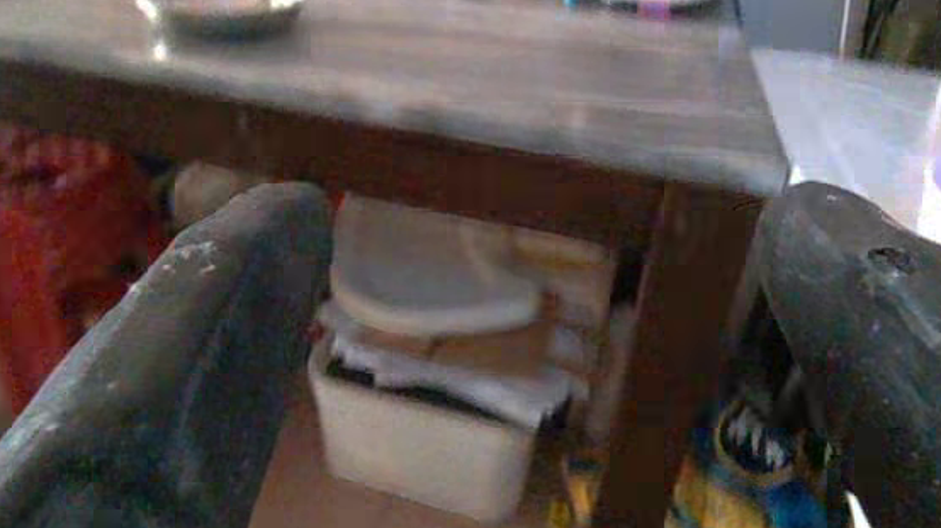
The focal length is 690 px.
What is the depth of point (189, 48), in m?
0.503
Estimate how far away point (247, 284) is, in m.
0.070
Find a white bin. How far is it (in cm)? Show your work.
Location: (457, 462)
Opposite edges: (317, 405), (522, 491)
Span in the image = √((522 − 317)² + (491 − 405)²) = 222 px
Actual span ≈ 29.7 cm
Distance from the camera = focal length × actual span ÷ span in the image = 690 × 29.7 ÷ 222 = 92.3 cm
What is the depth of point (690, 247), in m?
0.450
